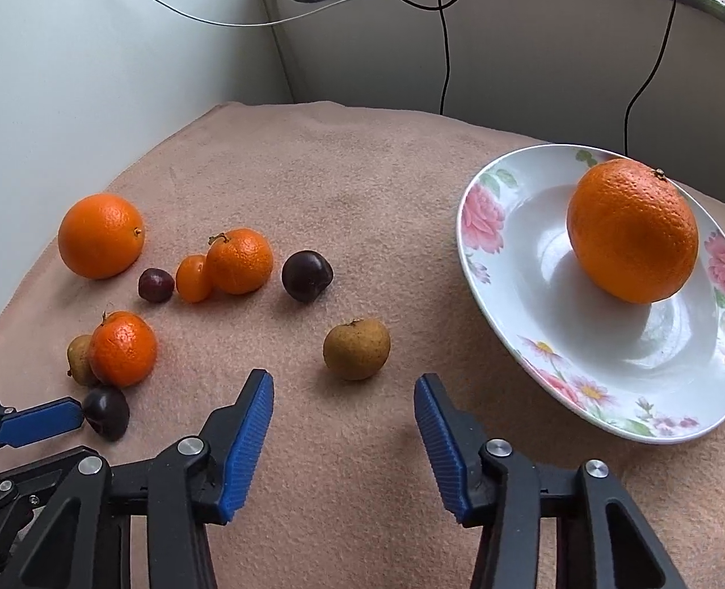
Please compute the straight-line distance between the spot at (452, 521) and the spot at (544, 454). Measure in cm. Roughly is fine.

4 centimetres

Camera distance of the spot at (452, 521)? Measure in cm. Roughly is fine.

10 centimetres

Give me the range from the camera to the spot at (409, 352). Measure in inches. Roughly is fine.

6 inches

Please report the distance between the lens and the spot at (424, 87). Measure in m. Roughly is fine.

0.39 metres

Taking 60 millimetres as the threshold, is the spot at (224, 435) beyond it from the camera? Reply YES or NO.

YES

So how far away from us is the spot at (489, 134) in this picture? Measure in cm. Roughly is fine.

25 centimetres

